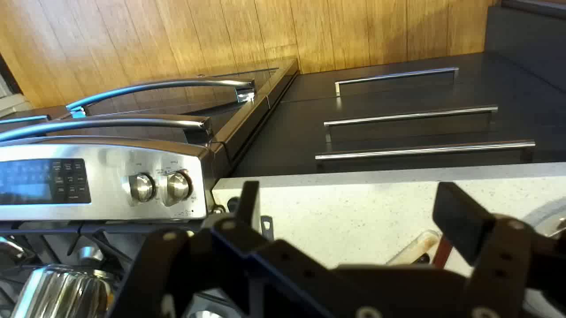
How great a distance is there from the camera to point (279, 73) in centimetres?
110.3

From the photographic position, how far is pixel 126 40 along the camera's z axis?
141.3 cm

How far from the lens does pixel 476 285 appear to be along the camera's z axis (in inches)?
3.07

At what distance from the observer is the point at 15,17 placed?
1.466m

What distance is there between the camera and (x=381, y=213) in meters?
0.505

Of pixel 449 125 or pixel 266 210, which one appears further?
pixel 449 125

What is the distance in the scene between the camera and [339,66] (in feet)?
4.279

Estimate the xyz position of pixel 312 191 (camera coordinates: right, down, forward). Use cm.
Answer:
(4.2, 4.8, 51.2)

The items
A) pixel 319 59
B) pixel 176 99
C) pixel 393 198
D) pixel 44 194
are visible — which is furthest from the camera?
pixel 319 59

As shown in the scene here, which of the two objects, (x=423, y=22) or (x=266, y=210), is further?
(x=423, y=22)

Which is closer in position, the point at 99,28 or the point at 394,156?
the point at 394,156

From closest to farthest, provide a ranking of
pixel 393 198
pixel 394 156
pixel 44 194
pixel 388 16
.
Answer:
1. pixel 393 198
2. pixel 394 156
3. pixel 44 194
4. pixel 388 16

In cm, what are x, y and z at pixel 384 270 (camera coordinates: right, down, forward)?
(2.9, 3.2, 9.6)

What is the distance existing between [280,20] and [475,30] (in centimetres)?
70.5

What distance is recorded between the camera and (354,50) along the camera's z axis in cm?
126.5

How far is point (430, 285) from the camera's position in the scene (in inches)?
3.50

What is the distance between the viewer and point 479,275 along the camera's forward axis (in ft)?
0.274

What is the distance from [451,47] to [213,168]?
3.464ft

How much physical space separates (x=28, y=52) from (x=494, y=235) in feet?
6.576

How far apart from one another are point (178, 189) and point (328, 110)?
0.468m

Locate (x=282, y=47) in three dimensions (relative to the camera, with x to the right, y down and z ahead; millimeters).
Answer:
(-11, -457, 1308)

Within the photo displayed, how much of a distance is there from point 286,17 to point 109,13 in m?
0.761

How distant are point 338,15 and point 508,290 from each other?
1.283m
